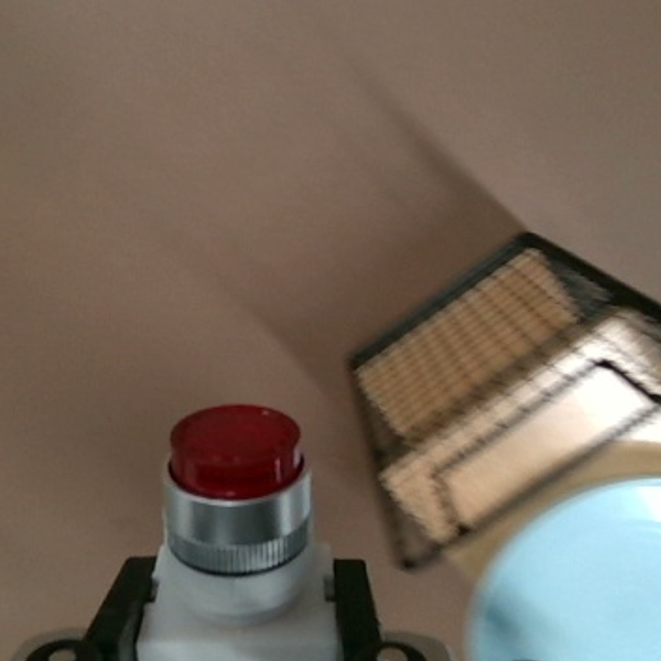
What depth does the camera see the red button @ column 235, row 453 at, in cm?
12.7
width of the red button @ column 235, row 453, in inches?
0.9
